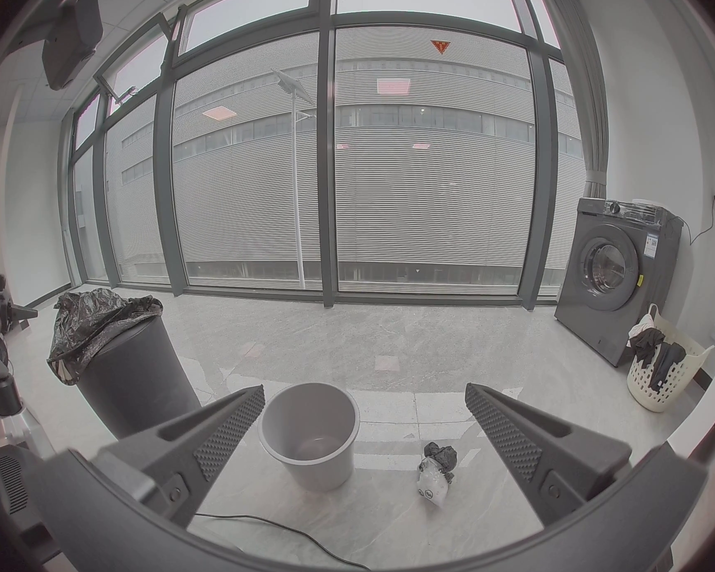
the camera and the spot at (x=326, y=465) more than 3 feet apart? No.
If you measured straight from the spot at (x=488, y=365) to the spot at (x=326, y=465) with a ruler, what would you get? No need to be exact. Close to 3 feet.
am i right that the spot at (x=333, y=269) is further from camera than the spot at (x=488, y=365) Yes.
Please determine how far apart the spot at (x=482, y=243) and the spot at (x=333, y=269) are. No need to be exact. Close to 3 feet.
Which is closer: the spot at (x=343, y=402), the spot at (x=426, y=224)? That would be the spot at (x=343, y=402).
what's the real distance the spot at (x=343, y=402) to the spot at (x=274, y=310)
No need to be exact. It's about 4 feet.
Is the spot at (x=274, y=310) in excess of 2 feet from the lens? Yes.
